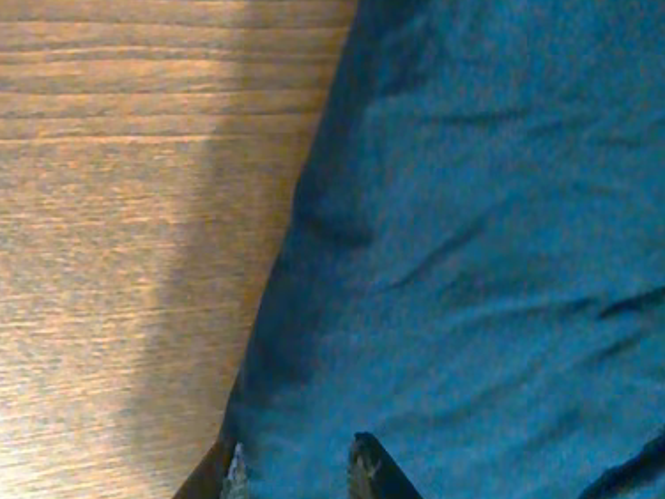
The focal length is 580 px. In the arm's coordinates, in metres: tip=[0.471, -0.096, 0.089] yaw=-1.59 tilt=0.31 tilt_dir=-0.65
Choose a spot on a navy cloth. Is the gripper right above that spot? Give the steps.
Navy cloth: at (566, 298)
Spot straight below the gripper: (246, 303)
Gap right in the picture ≈ 0.111 m
Gap up in the picture ≈ -0.001 m
Picture right, in the arm's axes = (cos(yaw), sin(yaw)) = (cos(-1.59), sin(-1.59)) = (-0.019, -1.000)
Picture up, in the arm's axes = (-sin(yaw), cos(yaw)) = (1.000, -0.019)
Move = gap right × picture right + gap up × picture up = 0.111 × (-0.019, -1.000) + (-0.001) × (1.000, -0.019) = (-0.003, -0.111) m
Target = tip + move = (0.471, -0.096) + (-0.003, -0.111) = (0.468, -0.207) m
Length of the move = √((-0.003)² + (-0.111)²) = 0.111 m
Lined up (within 0.02 m)? 0.111 ≥ 0.02, so no
